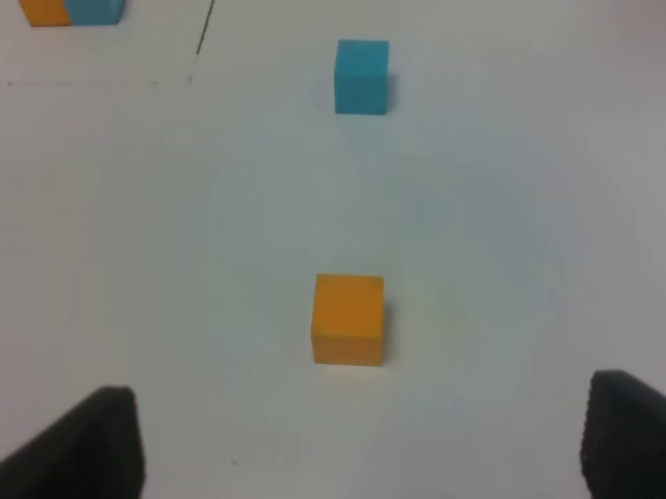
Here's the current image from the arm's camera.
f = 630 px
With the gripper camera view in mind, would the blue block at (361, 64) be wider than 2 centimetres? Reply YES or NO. YES
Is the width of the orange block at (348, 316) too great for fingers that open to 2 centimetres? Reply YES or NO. YES
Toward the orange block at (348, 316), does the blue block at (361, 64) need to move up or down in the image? Down
